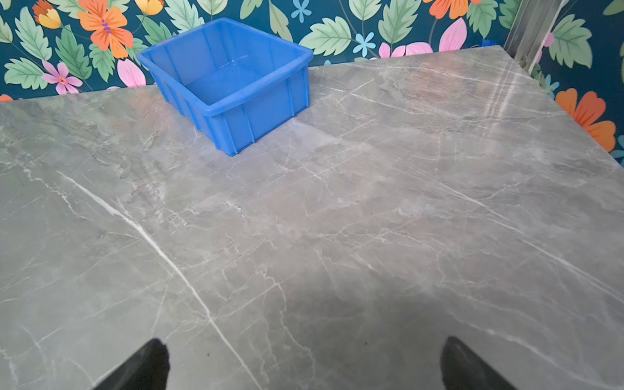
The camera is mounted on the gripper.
Along the camera's viewing axis, pixel x=456, y=109 is 31.3 cm out.
The range from the camera to pixel x=20, y=330 is 18.7 cm.
The camera sees pixel x=422, y=322 at a depth of 17.6 cm.
Straight-line distance, pixel x=129, y=340 to pixel x=583, y=382: 26.6 cm.
